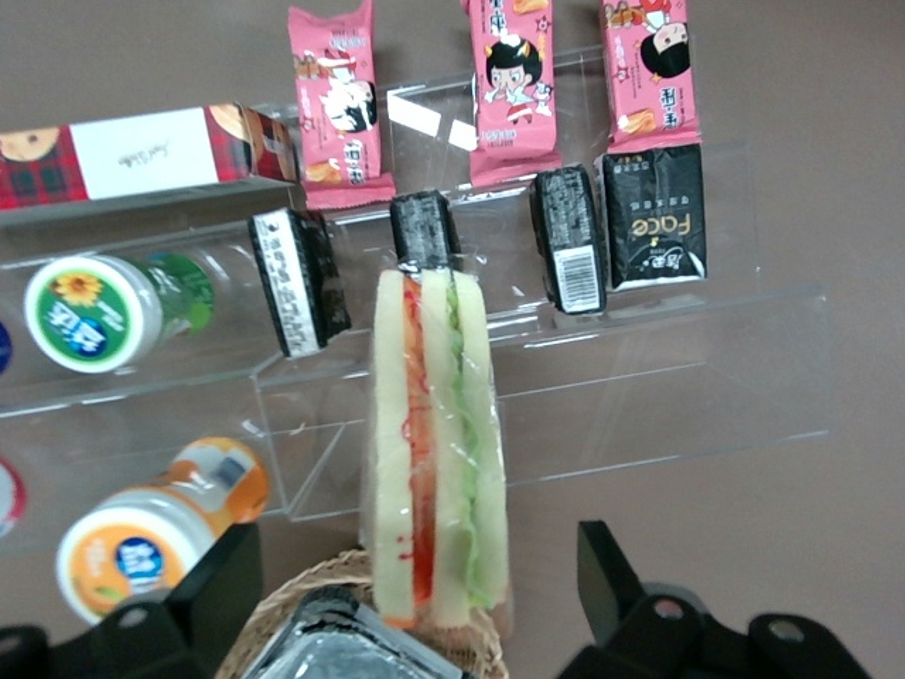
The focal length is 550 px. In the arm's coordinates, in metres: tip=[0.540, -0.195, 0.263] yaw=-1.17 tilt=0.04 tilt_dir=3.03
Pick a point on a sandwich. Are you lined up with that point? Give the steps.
Sandwich: pixel (431, 439)
Spot straight below the gripper: (435, 462)
Gap right in the picture ≈ -0.003 m
Gap up in the picture ≈ 0.007 m
Picture right, in the arm's axes = (cos(yaw), sin(yaw)) = (cos(-1.17), sin(-1.17)) = (0.390, -0.921)
Picture up, in the arm's axes = (-sin(yaw), cos(yaw)) = (0.921, 0.390)
Move = gap right × picture right + gap up × picture up = -0.003 × (0.390, -0.921) + 0.007 × (0.921, 0.390) = (0.005, 0.005) m
Goal = tip + move = (0.540, -0.195) + (0.005, 0.005) = (0.545, -0.190) m
Length of the move = √(0.005² + 0.005²) = 0.007 m
Lined up (within 0.02 m)? 0.007 < 0.02, so yes
